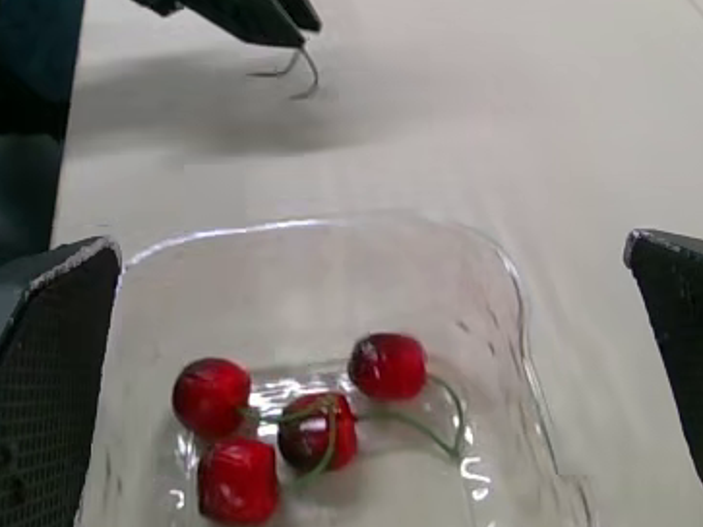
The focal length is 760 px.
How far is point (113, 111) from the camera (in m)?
0.447
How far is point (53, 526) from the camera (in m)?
0.074
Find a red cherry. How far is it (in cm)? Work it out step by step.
Position in the image: (237, 475)
Edges: (238, 438), (238, 524)
Size in pixels = 524 - 438 = 86 px
Actual size ≈ 2.9 cm
Distance from the camera = focal length * actual size / size in pixels = 760 * 2.9 / 86 = 25.6 cm
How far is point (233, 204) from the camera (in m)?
0.387
